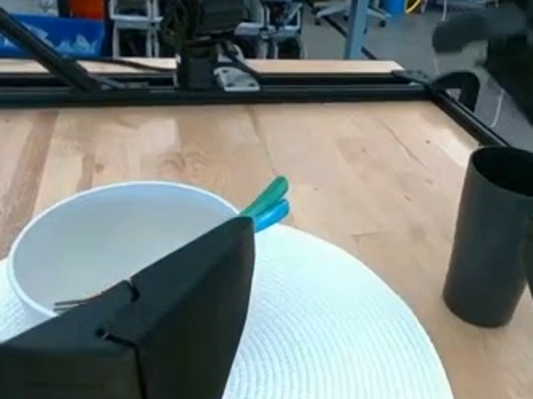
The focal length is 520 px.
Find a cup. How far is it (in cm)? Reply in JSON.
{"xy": [506, 166], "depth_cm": 41.1}
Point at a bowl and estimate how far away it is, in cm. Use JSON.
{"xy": [105, 232], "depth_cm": 39.0}
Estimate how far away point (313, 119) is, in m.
0.717
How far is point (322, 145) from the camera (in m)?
0.652
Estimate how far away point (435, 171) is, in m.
0.628
